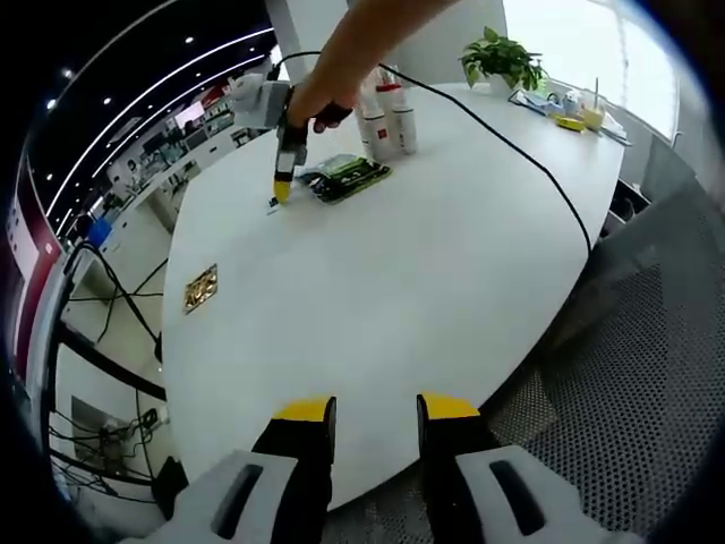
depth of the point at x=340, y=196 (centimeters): 31
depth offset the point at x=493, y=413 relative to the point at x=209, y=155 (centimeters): -145
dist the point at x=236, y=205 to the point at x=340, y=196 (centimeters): 23
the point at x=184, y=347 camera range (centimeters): 21
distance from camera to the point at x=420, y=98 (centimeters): 73
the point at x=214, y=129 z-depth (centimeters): 295
